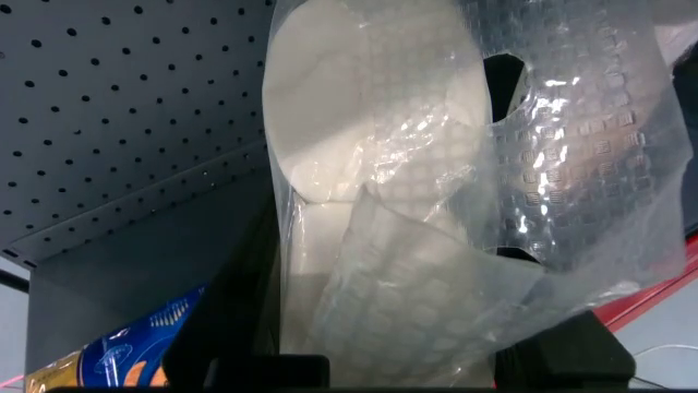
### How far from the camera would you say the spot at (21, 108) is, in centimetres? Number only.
28.1

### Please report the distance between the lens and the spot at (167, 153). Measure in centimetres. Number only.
36.2

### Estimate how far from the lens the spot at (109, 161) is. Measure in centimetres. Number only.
33.9

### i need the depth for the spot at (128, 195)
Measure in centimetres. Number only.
37.2

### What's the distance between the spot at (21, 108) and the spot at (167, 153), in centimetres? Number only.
11.3

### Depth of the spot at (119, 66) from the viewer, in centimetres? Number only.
29.3

